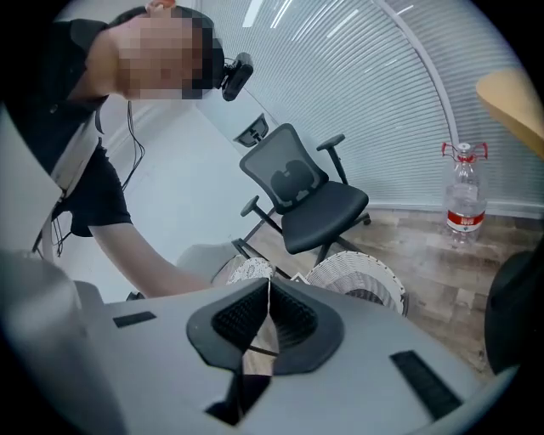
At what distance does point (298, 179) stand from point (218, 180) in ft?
5.381

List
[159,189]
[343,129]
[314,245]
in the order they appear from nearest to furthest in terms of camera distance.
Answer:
[314,245] → [343,129] → [159,189]

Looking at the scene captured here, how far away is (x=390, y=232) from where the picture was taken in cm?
71.8

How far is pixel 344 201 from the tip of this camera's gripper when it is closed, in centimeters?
63.7

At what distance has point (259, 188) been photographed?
236.9cm

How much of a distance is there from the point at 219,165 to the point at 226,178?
270 millimetres

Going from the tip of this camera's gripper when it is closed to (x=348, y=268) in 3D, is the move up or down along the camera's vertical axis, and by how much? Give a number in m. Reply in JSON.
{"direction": "down", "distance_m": 0.178}

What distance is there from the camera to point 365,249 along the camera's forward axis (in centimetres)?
78.4

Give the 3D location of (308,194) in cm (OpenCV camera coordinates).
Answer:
(28.2, -16.8, 95.5)

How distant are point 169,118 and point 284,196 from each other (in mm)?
2634

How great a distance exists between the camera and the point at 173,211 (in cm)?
184.6

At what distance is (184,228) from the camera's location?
193.4cm

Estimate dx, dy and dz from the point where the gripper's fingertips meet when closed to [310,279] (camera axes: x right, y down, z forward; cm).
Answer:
(16.4, 20.8, 37.3)

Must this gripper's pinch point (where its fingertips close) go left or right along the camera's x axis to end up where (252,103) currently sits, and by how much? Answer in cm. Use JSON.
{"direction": "left", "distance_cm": 18.2}

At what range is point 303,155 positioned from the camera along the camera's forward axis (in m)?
0.896

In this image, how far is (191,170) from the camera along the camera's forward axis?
190.4 cm

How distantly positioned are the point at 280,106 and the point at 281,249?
1447 mm

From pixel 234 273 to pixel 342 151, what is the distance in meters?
1.168

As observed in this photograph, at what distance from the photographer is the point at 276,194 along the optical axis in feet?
3.271

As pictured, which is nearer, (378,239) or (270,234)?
(378,239)

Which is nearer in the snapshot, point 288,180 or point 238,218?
point 288,180

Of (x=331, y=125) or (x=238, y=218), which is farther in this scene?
(x=238, y=218)

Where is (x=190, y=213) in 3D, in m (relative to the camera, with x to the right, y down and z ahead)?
(-1.371, -0.039, 1.960)

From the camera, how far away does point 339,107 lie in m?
0.596

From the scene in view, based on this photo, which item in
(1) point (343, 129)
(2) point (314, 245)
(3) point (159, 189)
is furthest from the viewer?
(3) point (159, 189)

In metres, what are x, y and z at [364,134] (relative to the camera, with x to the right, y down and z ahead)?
(0.580, -0.513, 0.626)

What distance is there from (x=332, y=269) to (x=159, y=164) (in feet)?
8.925
